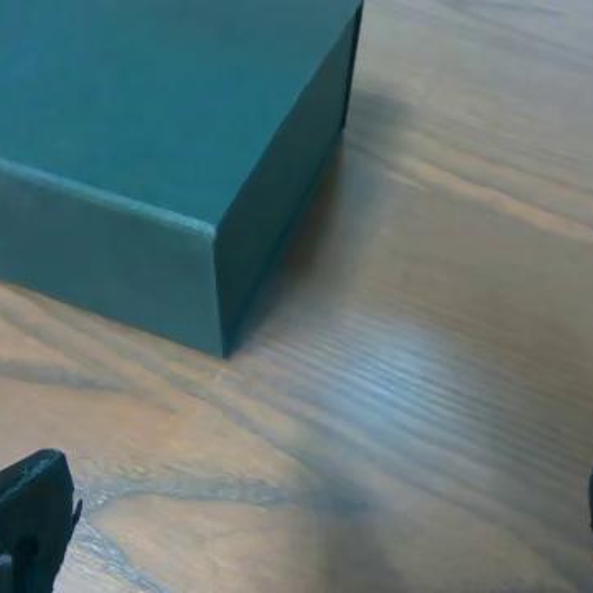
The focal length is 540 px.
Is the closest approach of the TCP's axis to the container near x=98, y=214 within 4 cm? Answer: nope
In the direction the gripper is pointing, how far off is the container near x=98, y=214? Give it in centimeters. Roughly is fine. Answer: 10
